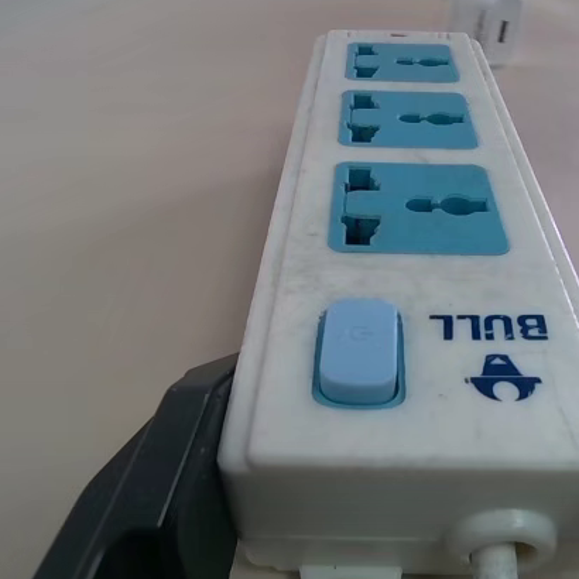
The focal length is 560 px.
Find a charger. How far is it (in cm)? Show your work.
Location: (489, 17)
Opposite edges: (448, 27), (518, 27)
Size in pixels = 518 - 448 = 70 px
True size ≈ 3.8 cm
Distance from the camera = focal length × true size / size in pixels = 560 × 3.8 / 70 = 30.4 cm
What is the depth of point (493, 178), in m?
0.12
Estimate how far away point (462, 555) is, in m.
0.08
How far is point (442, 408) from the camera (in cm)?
7.5
